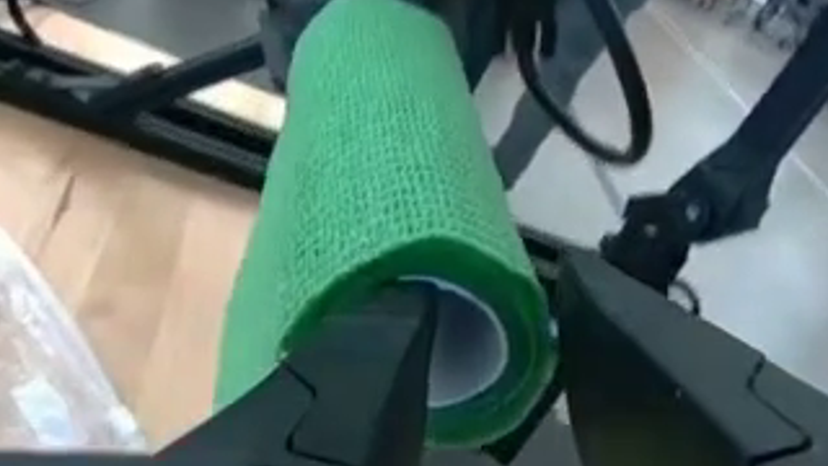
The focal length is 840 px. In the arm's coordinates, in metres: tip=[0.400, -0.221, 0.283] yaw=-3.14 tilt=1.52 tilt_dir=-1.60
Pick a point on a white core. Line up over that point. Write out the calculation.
White core: at (469, 348)
Going straight down, the gripper lands at: (481, 297)
Error right in the image ≈ 0.001 m
Error up in the image ≈ -0.003 m
Image right, in the arm's axes = (cos(yaw), sin(yaw)) = (cos(-3.14), sin(-3.14)) = (-1.000, -0.002)
Image up, in the arm's axes = (-sin(yaw), cos(yaw)) = (0.002, -1.000)
Move = error right · image right + error up · image up = 0.001 · (-1.000, -0.002) + (-0.003) · (0.002, -1.000) = (-0.001, 0.003) m
Target = tip + move = (0.400, -0.221) + (-0.001, 0.003) = (0.399, -0.218) m
Length of the move = √((-0.001)² + 0.003²) = 0.003 m
Already lined up (within 0.02 m)? 0.003 < 0.02, so yes
